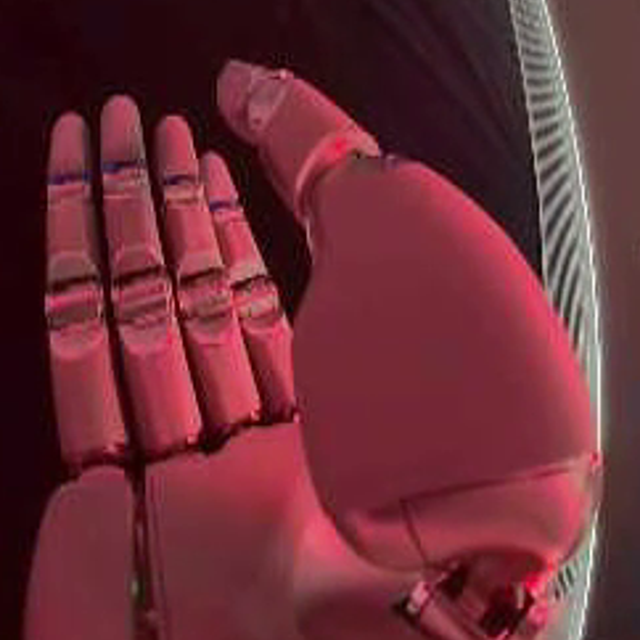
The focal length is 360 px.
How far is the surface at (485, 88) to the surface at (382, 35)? 0.65 m.
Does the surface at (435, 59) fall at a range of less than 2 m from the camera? Yes.
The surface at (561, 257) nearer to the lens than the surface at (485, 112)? No.
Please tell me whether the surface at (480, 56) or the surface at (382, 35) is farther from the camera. The surface at (480, 56).
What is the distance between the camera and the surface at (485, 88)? 1.27 m.
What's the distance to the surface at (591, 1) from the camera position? 1.22 m.
